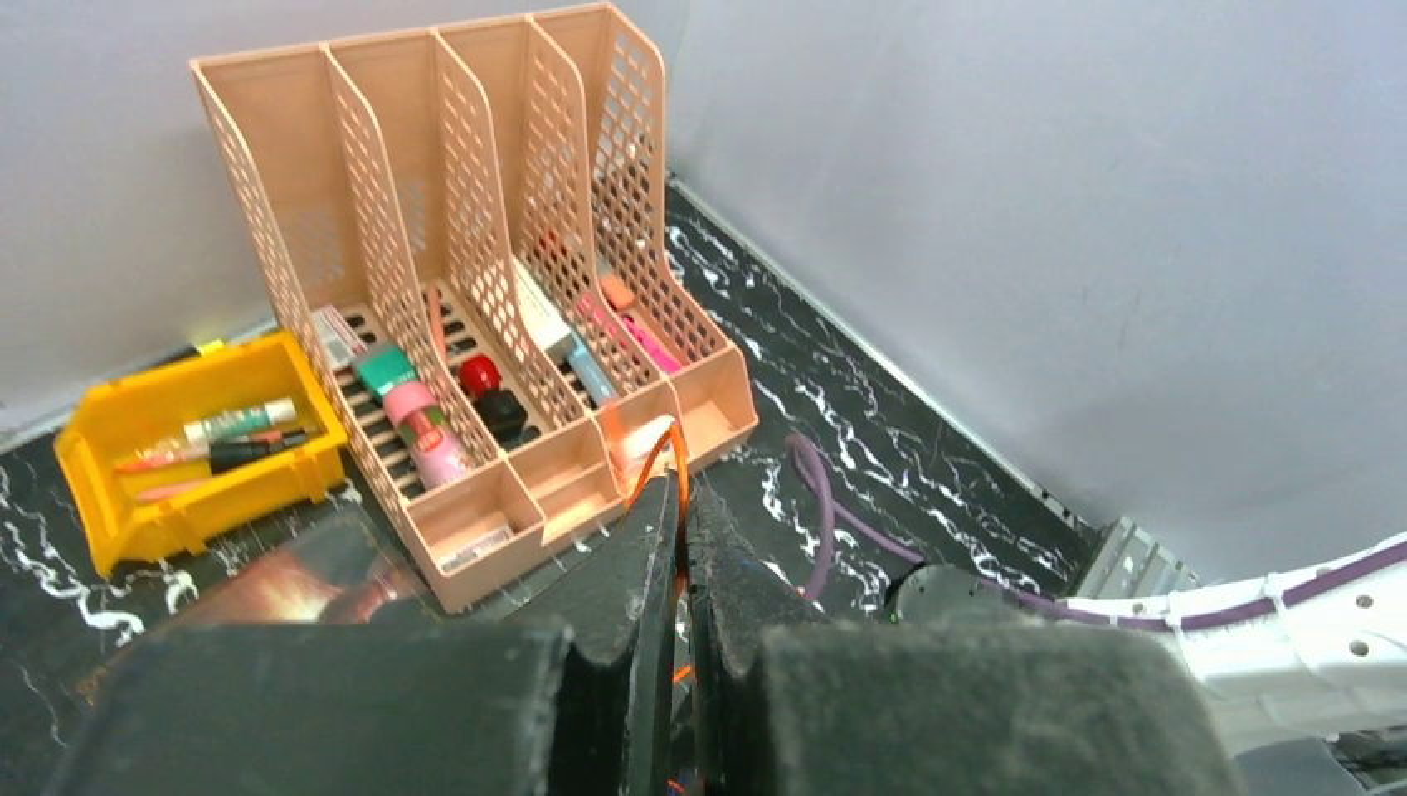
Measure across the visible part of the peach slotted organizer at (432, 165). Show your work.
Physical size: about 33.4 cm
Edges: (301, 344), (662, 221)
Size in pixels = sqrt((662 - 301)^2 + (344 - 221)^2) = 381 px
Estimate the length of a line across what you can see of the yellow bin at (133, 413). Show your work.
Physical size: about 13.2 cm
Edges: (174, 364), (228, 528)
Size in pixels = sqrt((228 - 174)^2 + (528 - 364)^2) = 173 px
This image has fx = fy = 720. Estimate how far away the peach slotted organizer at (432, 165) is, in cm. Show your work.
Depth = focal length * physical size / size in pixels = 720 * 33.4 / 381 = 63.1 cm
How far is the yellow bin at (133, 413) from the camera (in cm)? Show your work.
Depth = focal length * physical size / size in pixels = 720 * 13.2 / 173 = 54.9 cm
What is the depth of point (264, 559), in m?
0.53
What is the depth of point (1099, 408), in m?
0.73
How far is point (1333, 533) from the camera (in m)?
0.64
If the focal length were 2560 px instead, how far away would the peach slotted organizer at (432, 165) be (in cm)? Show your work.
Depth = focal length * physical size / size in pixels = 2560 * 33.4 / 381 = 224.4 cm
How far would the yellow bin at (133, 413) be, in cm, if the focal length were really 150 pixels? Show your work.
Depth = focal length * physical size / size in pixels = 150 * 13.2 / 173 = 11.4 cm
